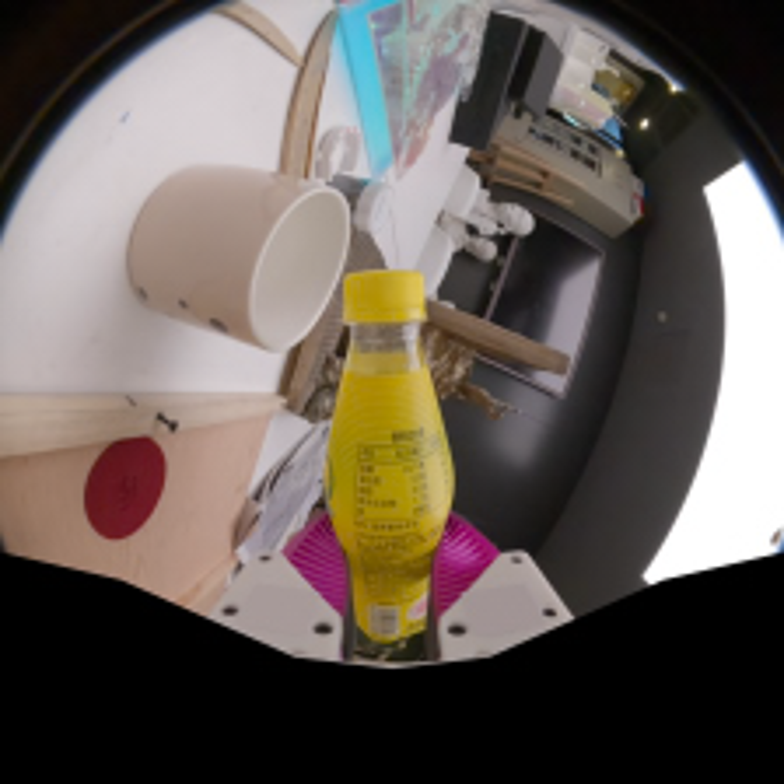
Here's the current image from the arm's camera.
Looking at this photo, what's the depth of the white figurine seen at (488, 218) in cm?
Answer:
approximately 206.1 centimetres
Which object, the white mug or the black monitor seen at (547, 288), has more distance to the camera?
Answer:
the black monitor
